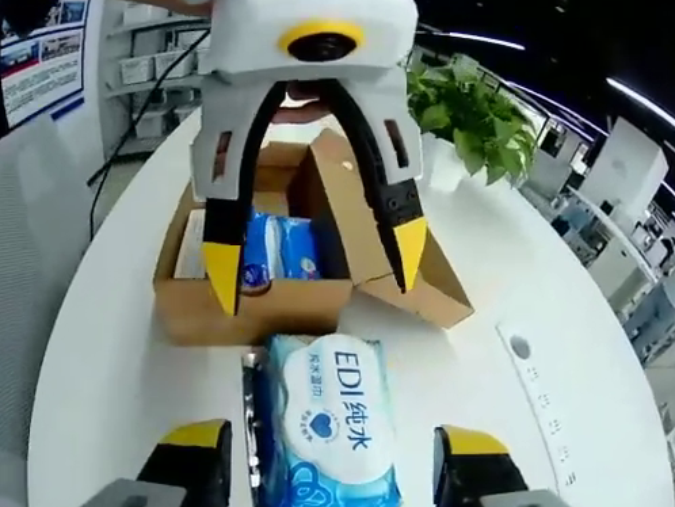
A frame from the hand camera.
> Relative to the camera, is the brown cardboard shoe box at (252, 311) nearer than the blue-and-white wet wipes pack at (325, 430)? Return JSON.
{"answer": false}
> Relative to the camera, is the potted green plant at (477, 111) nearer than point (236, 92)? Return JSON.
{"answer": false}
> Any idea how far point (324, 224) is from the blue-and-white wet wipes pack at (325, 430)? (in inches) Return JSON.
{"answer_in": 8.0}
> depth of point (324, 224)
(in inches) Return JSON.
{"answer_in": 11.8}
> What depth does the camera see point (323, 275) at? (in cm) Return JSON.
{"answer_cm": 27.0}
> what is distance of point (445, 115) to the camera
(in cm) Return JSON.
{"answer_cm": 48.2}
